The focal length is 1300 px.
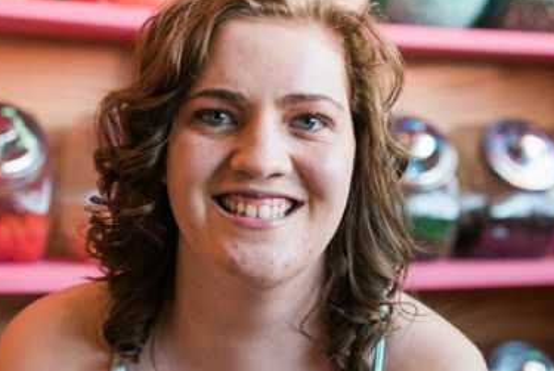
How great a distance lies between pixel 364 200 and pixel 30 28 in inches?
38.5

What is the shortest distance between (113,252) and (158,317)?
0.26 feet

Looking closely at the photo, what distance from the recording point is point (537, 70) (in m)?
2.55

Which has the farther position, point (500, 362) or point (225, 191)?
point (500, 362)

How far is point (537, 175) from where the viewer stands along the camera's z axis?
7.06ft

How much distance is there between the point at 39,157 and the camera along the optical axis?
6.17 feet

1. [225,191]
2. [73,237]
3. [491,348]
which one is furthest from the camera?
[491,348]

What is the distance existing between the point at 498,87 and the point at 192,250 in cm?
145

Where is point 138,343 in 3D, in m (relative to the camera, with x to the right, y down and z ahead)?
(-0.13, 0.15, 1.23)

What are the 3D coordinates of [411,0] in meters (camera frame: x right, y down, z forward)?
(0.22, -0.30, 2.08)

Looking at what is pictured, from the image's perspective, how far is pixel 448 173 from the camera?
209cm

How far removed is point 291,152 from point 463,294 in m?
1.43

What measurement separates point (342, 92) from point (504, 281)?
1008 mm

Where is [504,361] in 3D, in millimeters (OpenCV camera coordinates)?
(378, 292, 2168)

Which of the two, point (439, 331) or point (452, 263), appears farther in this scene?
point (452, 263)

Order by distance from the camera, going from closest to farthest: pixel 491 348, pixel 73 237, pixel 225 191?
pixel 225 191 → pixel 73 237 → pixel 491 348

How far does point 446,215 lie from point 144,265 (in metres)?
0.94

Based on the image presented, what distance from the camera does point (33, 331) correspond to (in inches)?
49.0

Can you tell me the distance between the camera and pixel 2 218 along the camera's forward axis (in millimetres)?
1866

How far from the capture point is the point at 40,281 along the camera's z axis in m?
1.85

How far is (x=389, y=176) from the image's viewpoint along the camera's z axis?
125 cm

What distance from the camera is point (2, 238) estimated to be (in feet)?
6.14

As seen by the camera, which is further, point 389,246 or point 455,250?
point 455,250
